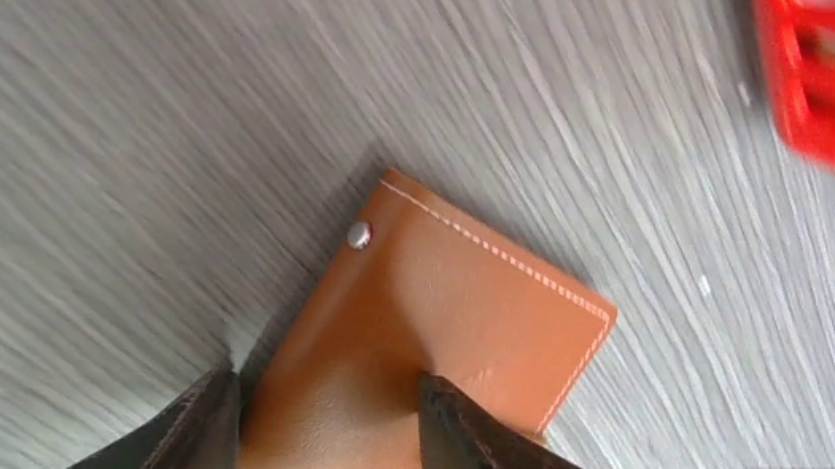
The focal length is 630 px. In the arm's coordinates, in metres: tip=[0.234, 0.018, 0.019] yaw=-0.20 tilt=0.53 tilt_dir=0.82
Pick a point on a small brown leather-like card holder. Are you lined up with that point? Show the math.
Small brown leather-like card holder: at (436, 296)
Going straight down, the gripper lands at: (326, 385)
Error right in the picture ≈ 0.026 m
Error up in the picture ≈ 0.022 m
Picture right, in the arm's axes = (cos(yaw), sin(yaw)) = (cos(-0.20), sin(-0.20)) = (0.980, -0.199)
Picture up, in the arm's axes = (-sin(yaw), cos(yaw)) = (0.199, 0.980)
Move = error right * picture right + error up * picture up = 0.026 * (0.980, -0.199) + 0.022 * (0.199, 0.980) = (0.030, 0.016) m
Target = tip + move = (0.234, 0.018) + (0.030, 0.016) = (0.264, 0.034) m
Distance to move = sqrt(0.030^2 + 0.016^2) = 0.034 m
Lined up (within 0.02 m)? 0.034 >= 0.02, so no
